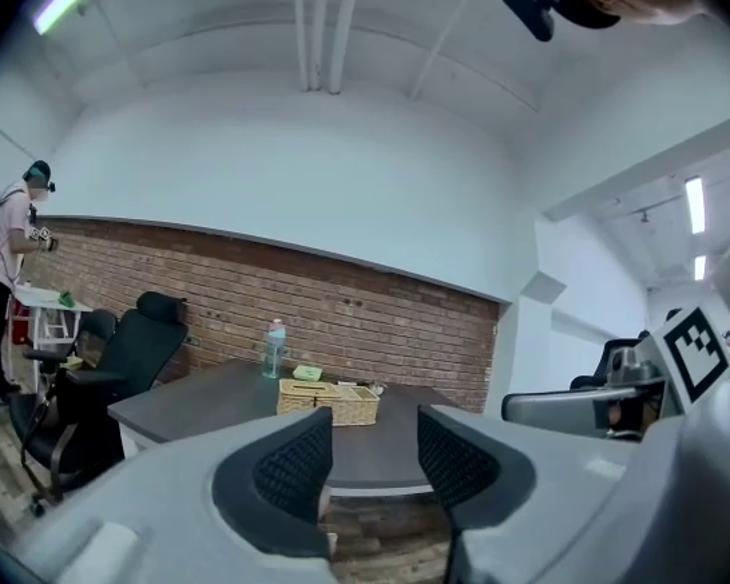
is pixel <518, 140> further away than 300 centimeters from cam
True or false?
False.

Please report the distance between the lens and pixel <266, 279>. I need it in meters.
1.138 meters.

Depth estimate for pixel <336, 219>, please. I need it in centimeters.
112.1 centimeters.

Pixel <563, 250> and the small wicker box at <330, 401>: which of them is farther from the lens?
Pixel <563, 250>.

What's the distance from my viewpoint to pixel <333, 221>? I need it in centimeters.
111.6 centimeters.

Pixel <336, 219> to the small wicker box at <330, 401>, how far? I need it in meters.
0.935 meters.

